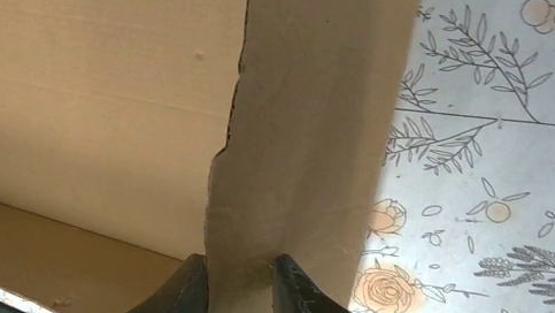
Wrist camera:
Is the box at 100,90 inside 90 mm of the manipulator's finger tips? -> Nope
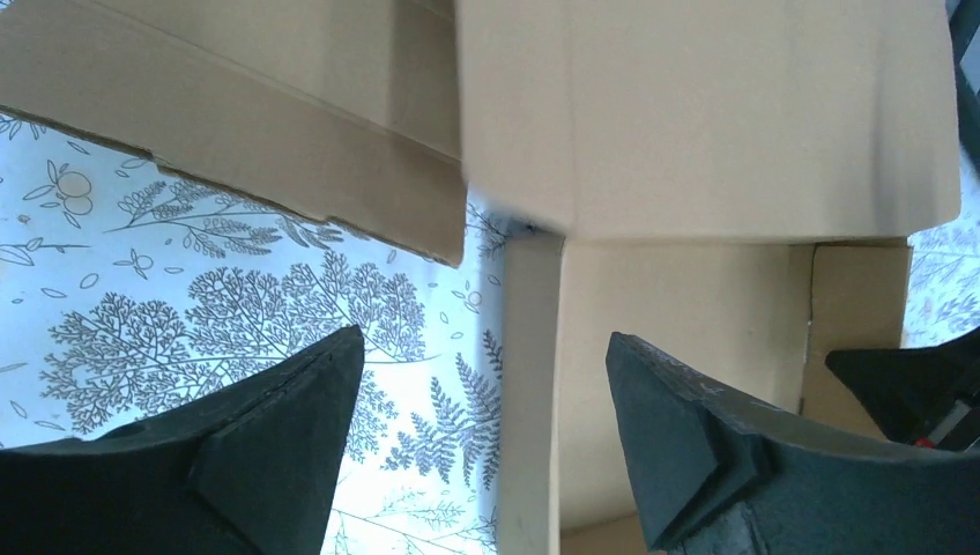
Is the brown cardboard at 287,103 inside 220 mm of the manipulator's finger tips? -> Yep
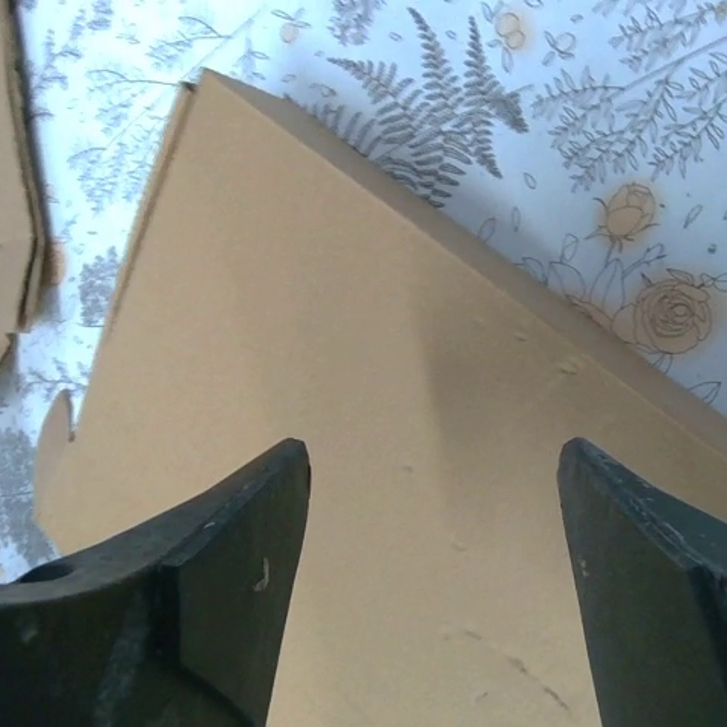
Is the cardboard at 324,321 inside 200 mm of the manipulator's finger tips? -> Yep
